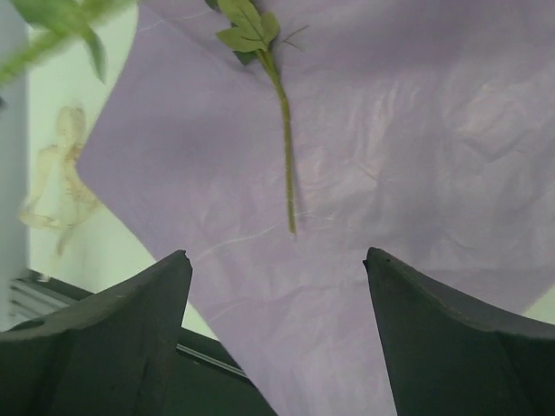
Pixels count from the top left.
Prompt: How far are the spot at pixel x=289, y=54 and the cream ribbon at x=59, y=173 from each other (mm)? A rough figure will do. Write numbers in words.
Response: Four hundred sixty-nine millimetres.

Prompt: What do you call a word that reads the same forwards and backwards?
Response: A palindrome

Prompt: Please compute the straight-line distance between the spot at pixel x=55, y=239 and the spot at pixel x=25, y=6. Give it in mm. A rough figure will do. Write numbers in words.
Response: Five hundred eighty-six millimetres.

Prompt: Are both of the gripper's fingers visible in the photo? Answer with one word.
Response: Yes

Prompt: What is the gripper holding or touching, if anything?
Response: The gripper isn't holding anything; its fingers are open with a gap between them.

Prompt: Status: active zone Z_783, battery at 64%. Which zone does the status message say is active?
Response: The active zone is Z_783.

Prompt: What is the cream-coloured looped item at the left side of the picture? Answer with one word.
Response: Ribbon

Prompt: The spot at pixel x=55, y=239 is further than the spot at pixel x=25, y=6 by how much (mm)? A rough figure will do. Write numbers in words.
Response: Four hundred eighty-seven millimetres.

